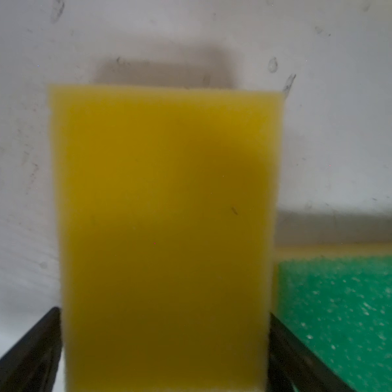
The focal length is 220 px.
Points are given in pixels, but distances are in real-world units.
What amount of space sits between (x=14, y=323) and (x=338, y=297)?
139 mm

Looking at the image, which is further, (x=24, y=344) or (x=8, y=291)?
(x=8, y=291)

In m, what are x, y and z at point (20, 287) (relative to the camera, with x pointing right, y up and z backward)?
(-0.079, -0.039, -0.088)

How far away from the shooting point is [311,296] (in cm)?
9.6

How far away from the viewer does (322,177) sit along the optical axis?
0.109 m

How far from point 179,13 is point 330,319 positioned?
0.128 meters

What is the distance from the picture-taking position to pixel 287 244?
112mm

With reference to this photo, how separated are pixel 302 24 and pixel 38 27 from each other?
0.345 ft

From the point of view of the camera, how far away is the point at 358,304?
0.330 ft

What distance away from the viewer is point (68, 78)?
79mm

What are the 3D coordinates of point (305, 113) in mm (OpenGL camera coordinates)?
(45, 33, -103)

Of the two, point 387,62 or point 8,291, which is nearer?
point 8,291

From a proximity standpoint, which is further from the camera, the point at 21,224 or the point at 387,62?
the point at 387,62

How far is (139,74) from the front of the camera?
0.086 m

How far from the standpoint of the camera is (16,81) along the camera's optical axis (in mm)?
75

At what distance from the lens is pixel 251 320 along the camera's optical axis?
7.8cm

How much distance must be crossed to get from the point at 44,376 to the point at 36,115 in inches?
3.66
